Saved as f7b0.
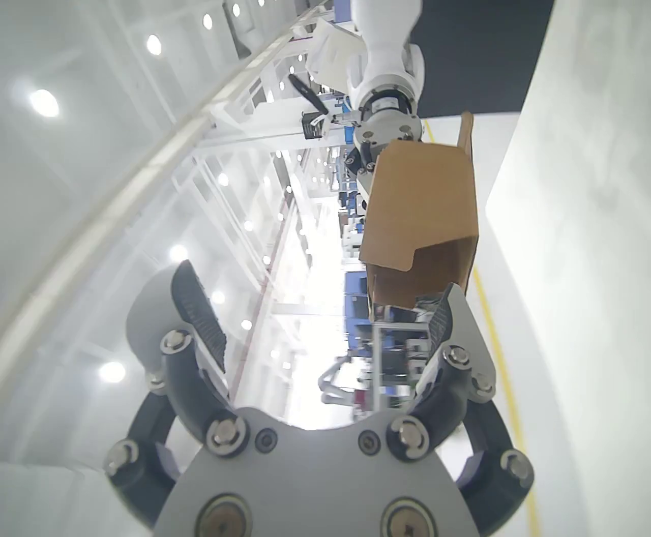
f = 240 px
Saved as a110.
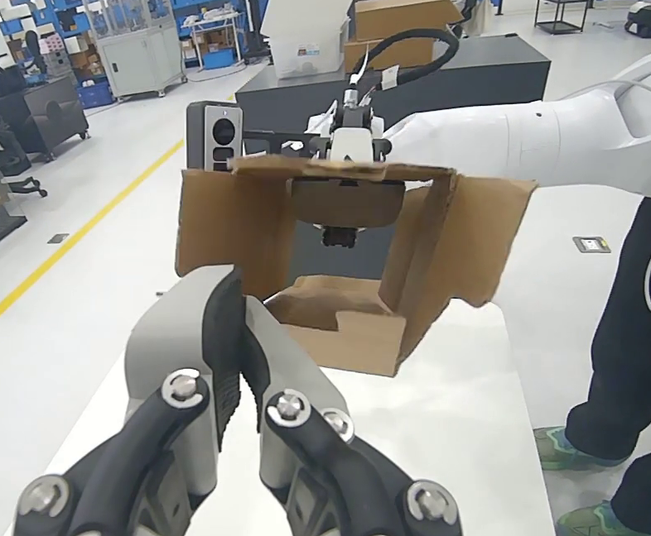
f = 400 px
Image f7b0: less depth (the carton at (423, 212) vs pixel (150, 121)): The carton at (423, 212)
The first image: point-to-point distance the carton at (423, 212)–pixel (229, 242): 24 ft
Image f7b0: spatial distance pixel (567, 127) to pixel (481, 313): 7 ft
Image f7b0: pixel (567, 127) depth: 1 ft
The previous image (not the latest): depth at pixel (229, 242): 23 ft
